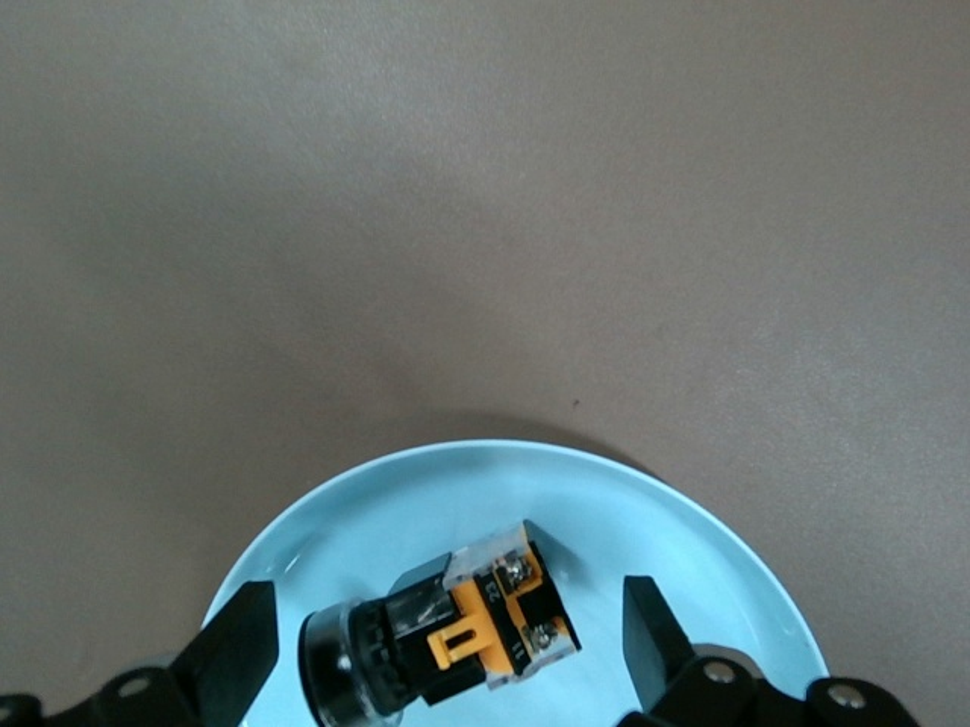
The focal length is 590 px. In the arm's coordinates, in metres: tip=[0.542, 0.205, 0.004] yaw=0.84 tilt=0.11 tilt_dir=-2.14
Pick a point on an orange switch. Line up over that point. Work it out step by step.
Orange switch: pixel (455, 635)
Where the gripper would land: (452, 591)
Gap right in the picture ≈ 0.003 m
Gap up in the picture ≈ -0.001 m
Picture right, in the arm's axes = (cos(yaw), sin(yaw)) = (cos(0.84), sin(0.84)) = (0.667, 0.745)
Picture up, in the arm's axes = (-sin(yaw), cos(yaw)) = (-0.745, 0.667)
Move = gap right × picture right + gap up × picture up = 0.003 × (0.667, 0.745) + (-0.001) × (-0.745, 0.667) = (0.003, 0.002) m
New position = tip + move = (0.542, 0.205) + (0.003, 0.002) = (0.545, 0.207) m
Length of the move = √(0.003² + 0.002²) = 0.004 m
Lined up before the move (within 0.02 m)? 0.004 < 0.02, so yes
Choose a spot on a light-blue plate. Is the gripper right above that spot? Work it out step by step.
Light-blue plate: pixel (714, 561)
Where the gripper would land: (452, 591)
Gap right in the picture ≈ 0.073 m
Gap up in the picture ≈ 0.007 m
Picture right, in the arm's axes = (cos(yaw), sin(yaw)) = (cos(0.84), sin(0.84)) = (0.667, 0.745)
Picture up, in the arm's axes = (-sin(yaw), cos(yaw)) = (-0.745, 0.667)
Move = gap right × picture right + gap up × picture up = 0.073 × (0.667, 0.745) + 0.007 × (-0.745, 0.667) = (0.043, 0.059) m
New position = tip + move = (0.542, 0.205) + (0.043, 0.059) = (0.585, 0.264) m
Length of the move = √(0.043² + 0.059²) = 0.073 m
Lined up (within 0.02 m)? 0.073 ≥ 0.02, so no
